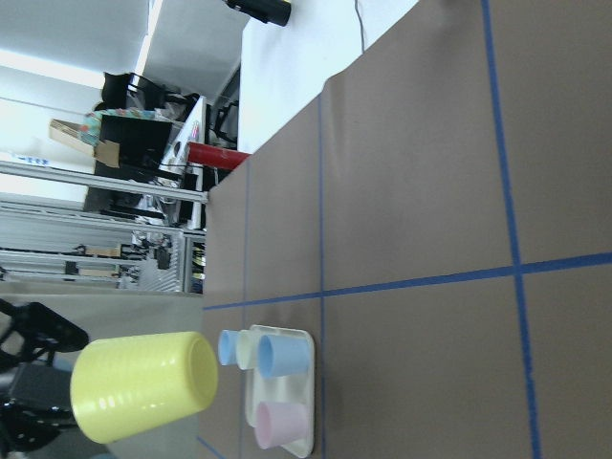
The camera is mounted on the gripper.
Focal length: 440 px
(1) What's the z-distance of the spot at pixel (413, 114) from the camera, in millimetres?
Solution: Roughly 624 millimeters.
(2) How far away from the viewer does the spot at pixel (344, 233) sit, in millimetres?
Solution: Roughly 748 millimeters.
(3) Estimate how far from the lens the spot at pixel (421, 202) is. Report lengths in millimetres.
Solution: Roughly 591 millimeters.
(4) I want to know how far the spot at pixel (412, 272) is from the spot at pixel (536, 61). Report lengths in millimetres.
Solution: Roughly 284 millimeters.
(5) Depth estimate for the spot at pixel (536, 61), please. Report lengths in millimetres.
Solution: Roughly 458 millimeters.
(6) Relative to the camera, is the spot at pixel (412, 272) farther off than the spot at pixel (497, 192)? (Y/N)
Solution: Y.
